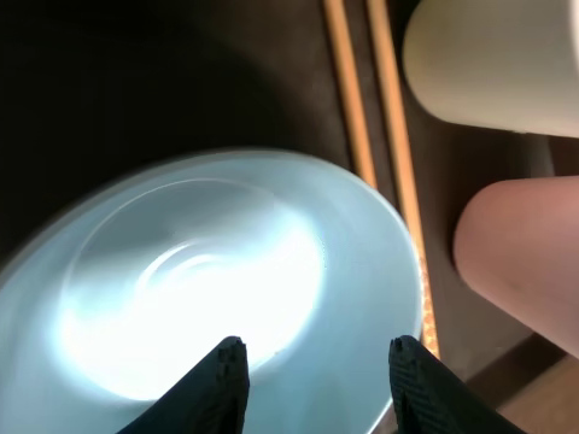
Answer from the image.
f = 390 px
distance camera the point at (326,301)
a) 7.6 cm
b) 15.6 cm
b
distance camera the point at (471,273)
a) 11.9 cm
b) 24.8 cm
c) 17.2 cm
c
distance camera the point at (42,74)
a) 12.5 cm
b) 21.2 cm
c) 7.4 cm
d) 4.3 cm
a
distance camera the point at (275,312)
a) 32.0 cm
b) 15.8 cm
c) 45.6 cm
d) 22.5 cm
b
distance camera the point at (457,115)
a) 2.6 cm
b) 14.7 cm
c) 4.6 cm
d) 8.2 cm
b
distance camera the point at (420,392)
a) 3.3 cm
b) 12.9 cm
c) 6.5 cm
c
